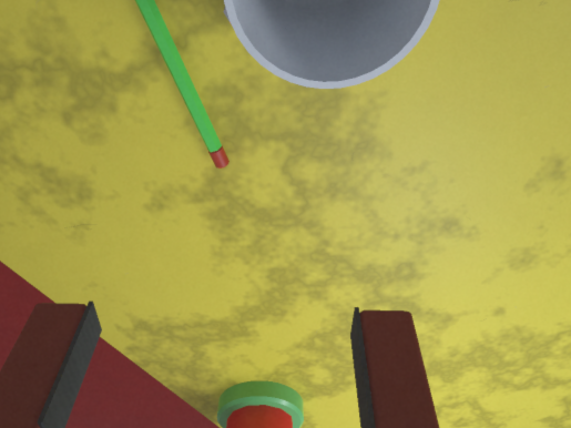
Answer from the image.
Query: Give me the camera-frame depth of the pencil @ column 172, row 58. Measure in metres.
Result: ~0.279 metres
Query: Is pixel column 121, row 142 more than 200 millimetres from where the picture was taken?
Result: Yes
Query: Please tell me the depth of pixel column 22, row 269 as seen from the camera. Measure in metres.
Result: ~0.402 metres
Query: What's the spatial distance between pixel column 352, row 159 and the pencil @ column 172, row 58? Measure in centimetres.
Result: ~13.1 centimetres
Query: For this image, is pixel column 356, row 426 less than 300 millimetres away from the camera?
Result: No
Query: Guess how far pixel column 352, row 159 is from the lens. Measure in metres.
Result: ~0.333 metres
